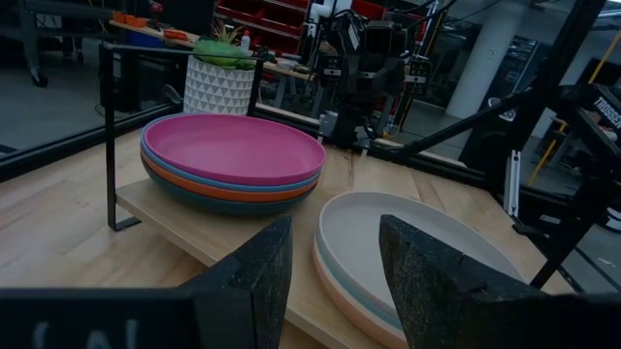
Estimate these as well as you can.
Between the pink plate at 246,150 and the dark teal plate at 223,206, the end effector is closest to the dark teal plate.
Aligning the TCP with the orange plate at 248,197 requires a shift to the left.
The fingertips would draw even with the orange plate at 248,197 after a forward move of 16 cm.
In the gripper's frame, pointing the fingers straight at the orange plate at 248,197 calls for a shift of 7 cm left and 5 cm down.
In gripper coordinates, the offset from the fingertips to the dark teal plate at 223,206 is 9 cm left, 7 cm down and 16 cm forward.
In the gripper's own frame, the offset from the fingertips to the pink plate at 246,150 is 9 cm left, 4 cm down and 28 cm forward.
